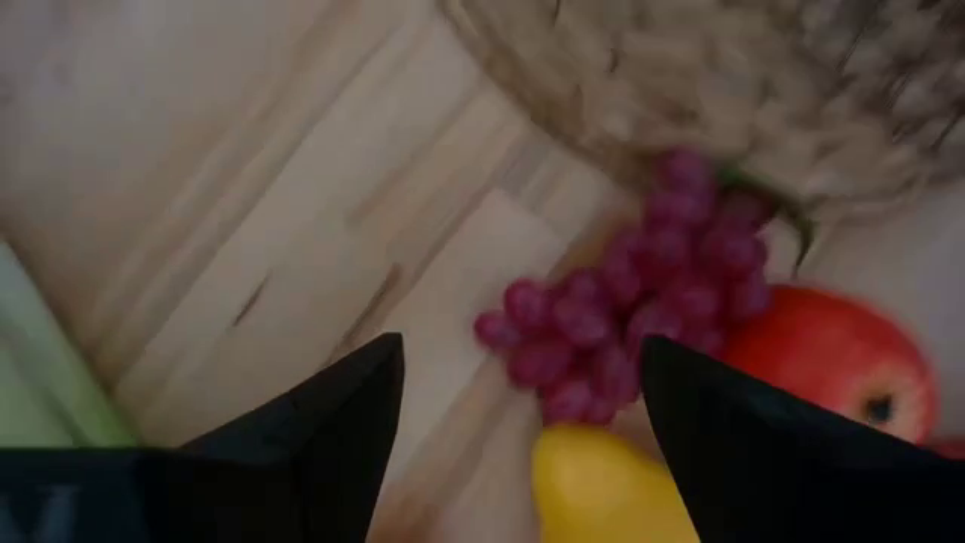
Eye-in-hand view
In the approach direction, what's the distance between the fingertips and the grapes? Report lengths in centimetres. Just the number.
5.5
Please report the left/right offset of the grapes from the gripper. Report lengths in centimetres.
right 4.0
